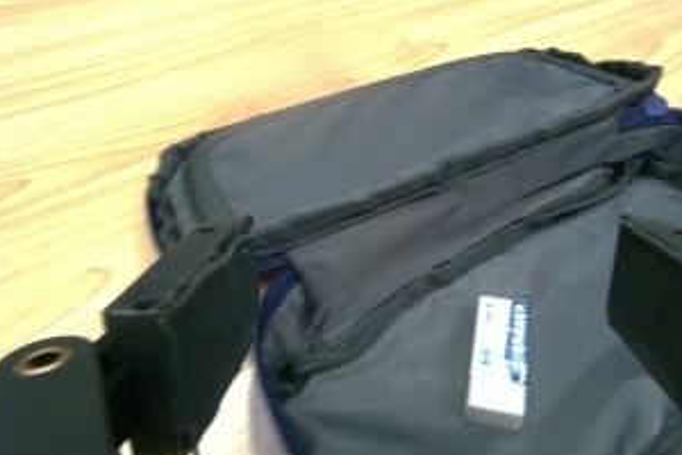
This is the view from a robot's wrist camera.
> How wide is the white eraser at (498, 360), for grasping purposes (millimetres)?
roughly 17 millimetres
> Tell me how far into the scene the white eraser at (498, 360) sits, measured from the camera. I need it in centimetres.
roughly 16.0 centimetres
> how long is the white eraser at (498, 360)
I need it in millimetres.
roughly 43 millimetres
